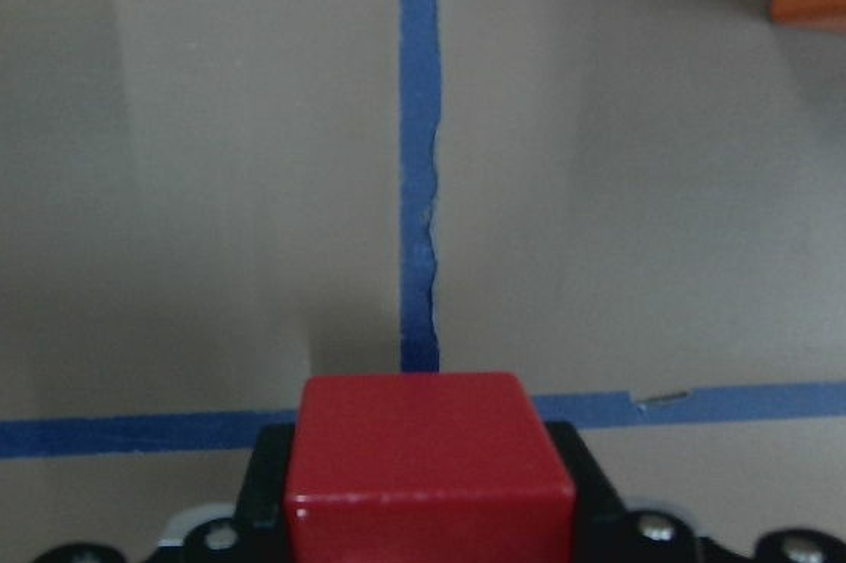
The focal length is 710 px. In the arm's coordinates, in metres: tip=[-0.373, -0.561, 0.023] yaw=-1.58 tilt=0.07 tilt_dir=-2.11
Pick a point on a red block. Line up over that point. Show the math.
Red block: pixel (424, 473)
Going straight down, the gripper lands at: (413, 461)
Offset right in the picture ~ -0.003 m
Offset up in the picture ~ 0.015 m
Picture right, in the arm's axes = (cos(yaw), sin(yaw)) = (cos(-1.58), sin(-1.58)) = (-0.009, -1.000)
Picture up, in the arm's axes = (-sin(yaw), cos(yaw)) = (1.000, -0.009)
Move = offset right * picture right + offset up * picture up = -0.003 * (-0.009, -1.000) + 0.015 * (1.000, -0.009) = (0.015, 0.003) m
Goal = tip + move = (-0.373, -0.561) + (0.015, 0.003) = (-0.358, -0.558) m
Length of the move = sqrt(0.015**2 + 0.003**2) = 0.015 m
Lined up already (within 0.02 m)? 0.015 < 0.02, so yes
